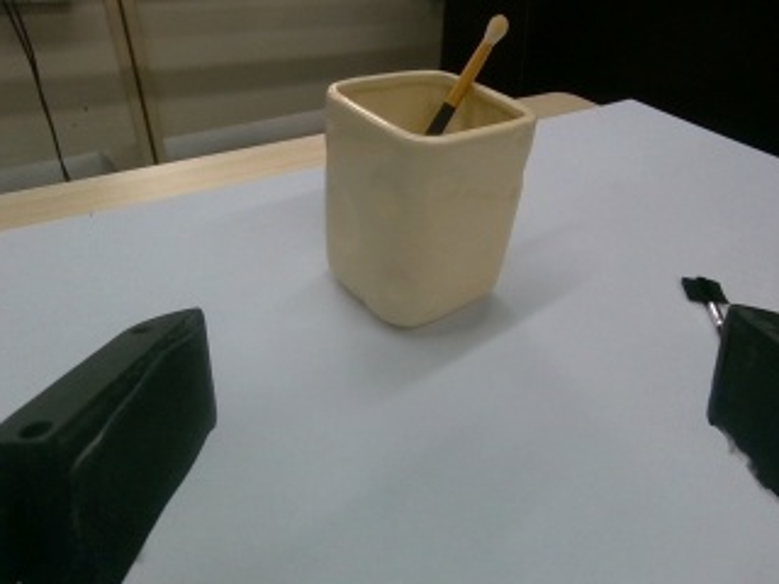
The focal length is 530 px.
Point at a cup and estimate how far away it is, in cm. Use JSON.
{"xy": [422, 188], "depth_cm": 22.5}
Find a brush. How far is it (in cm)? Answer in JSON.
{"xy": [497, 30], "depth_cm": 26.4}
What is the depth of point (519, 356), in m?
0.279
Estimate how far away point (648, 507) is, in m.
0.216
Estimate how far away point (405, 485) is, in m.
0.214
